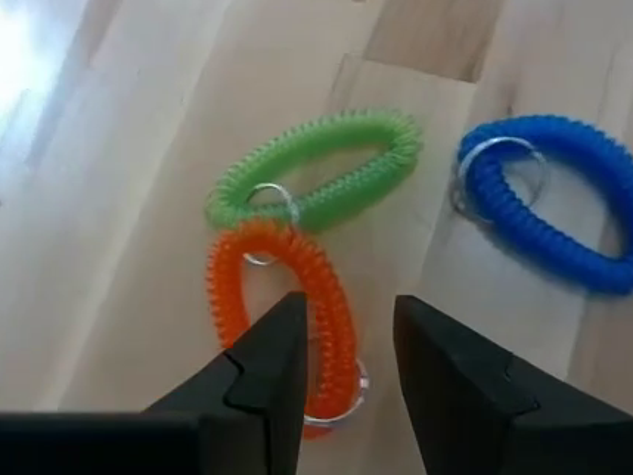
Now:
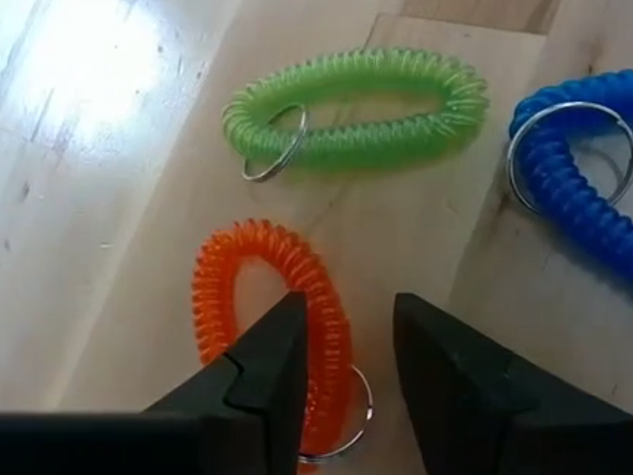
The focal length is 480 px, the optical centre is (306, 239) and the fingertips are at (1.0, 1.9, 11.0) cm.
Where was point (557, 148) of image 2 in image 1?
[494, 169]
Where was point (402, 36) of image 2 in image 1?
[365, 76]
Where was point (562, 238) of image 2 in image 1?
[498, 237]
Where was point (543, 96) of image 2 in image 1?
[481, 131]
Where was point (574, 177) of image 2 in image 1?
[507, 192]
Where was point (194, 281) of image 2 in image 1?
[208, 277]
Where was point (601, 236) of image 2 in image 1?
[526, 234]
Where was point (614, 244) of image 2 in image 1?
[536, 239]
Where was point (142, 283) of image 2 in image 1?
[142, 284]
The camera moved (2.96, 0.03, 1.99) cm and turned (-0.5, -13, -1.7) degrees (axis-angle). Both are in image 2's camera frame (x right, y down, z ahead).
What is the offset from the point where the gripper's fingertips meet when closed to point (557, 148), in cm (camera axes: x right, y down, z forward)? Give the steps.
Match in image 1: (494, 169)
Lens distortion: small
With the camera's turn undone = (494, 169) rotated by (0.5, 13, 1.7) degrees = (637, 163)
Disparity in x = 637 - 557 = 80 px
Pixels from centre = 637 - 306 = 331 px
Depth = (focal length · move right - pixels from centre · move ahead) / disparity = (480 · 2.96 - 331 · 1.99) / 80 = (1420.8 - 658.69) / 80 = 762.11 / 80 = 9.5 cm
Right of the camera = (x - centre x) · depth / focal length = (557 - 306) · 9.5 / 480 = 5.0 cm
Down from the camera = (y - centre y) · depth / focal length = (148 - 239) · 9.5 / 480 = -1.8 cm
From the fingertips = (right, down, depth) - fingertips = (5.0, -1.8, 9.5) - (1.0, 1.9, 11.0) = (4.0, -3.7, -1.5) cm
Would the fingertips close on that exact spot? no
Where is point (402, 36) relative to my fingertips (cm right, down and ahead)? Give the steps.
Match in image 1: (365, 76)
Lens distortion: small
With the camera's turn undone = (365, 76) rotated by (0.5, 13, 1.7) degrees = (486, 65)
Disparity in x = 486 - 402 = 84 px
Pixels from centre = 486 - 306 = 180 px
Depth = (focal length · move right - pixels from centre · move ahead) / disparity = (480 · 2.96 - 180 · 1.99) / 84 = (1420.8 - 358.2) / 84 = 1062.6 / 84 = 12.6 cm
Right of the camera = (x - centre x) · depth / focal length = (402 - 306) · 12.6 / 480 = 2.5 cm
Down from the camera = (y - centre y) · depth / focal length = (36 - 239) · 12.6 / 480 = -5.3 cm
From the fingertips = (right, down, depth) - fingertips = (2.5, -5.3, 12.6) - (1.0, 1.9, 11.0) = (1.5, -7.2, 1.6) cm
Would the fingertips close on that exact spot? no
